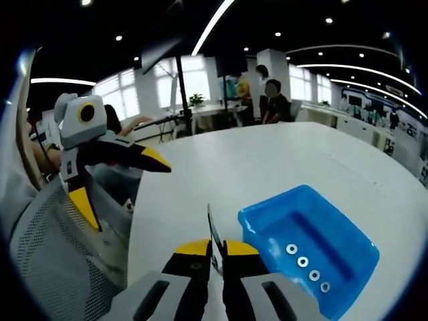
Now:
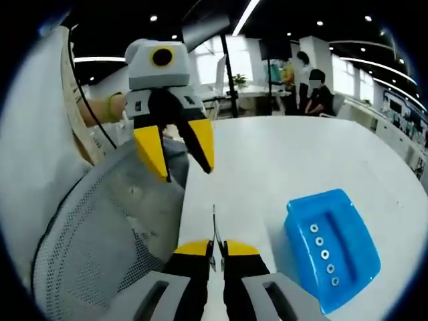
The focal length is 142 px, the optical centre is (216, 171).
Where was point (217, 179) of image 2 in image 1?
[165, 198]
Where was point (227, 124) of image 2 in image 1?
[180, 144]
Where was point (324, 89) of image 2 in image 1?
[280, 98]
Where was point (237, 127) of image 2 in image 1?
[191, 145]
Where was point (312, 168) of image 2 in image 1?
[270, 172]
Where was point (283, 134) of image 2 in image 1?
[236, 144]
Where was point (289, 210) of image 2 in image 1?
[242, 219]
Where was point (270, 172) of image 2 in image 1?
[223, 183]
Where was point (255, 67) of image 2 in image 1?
[212, 86]
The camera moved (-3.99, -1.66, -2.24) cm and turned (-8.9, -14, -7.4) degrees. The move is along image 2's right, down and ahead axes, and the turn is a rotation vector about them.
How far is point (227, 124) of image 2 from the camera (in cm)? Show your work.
Match in image 1: (180, 144)
Lens distortion: small
Corrected for the turn = (180, 144) rotated by (8.9, 14, 7.4) degrees = (220, 119)
Parallax in x = 220 - 227 = -7 px, too small to triangulate
Depth by eye: about 61.4 cm
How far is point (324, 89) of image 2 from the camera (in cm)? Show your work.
Match in image 1: (280, 98)
Lens distortion: too large to triangulate
Depth by eye: about 122.6 cm
